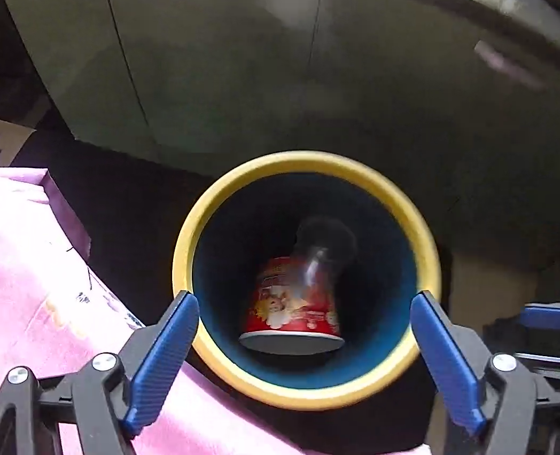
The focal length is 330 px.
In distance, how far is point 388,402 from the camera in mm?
782

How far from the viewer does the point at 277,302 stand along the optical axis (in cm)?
39.0

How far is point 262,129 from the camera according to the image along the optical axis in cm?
71.6

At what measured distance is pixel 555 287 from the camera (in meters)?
0.785

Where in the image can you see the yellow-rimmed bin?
[307, 279]

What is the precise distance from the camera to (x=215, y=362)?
0.777 feet

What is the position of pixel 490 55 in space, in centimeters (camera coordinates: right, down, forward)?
(30.9, -25.4, 36.4)

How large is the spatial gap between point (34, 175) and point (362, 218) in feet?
1.345

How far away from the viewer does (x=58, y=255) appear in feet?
0.757

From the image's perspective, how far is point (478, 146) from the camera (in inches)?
21.50

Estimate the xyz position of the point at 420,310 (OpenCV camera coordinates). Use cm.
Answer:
(4.7, 2.9, 10.2)

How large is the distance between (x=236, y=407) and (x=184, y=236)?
14.6 cm

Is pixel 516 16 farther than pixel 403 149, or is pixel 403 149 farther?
pixel 403 149

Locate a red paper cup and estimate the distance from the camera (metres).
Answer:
[294, 314], 0.380 metres

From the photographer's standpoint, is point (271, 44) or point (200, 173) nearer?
point (271, 44)

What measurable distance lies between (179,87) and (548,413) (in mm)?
761

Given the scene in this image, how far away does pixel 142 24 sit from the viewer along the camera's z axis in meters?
0.509

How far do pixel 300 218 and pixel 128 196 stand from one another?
80.1 cm

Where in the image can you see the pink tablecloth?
[13, 290]

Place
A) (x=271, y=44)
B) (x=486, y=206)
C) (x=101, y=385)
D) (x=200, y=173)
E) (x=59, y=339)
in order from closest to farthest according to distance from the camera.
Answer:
1. (x=101, y=385)
2. (x=59, y=339)
3. (x=271, y=44)
4. (x=486, y=206)
5. (x=200, y=173)
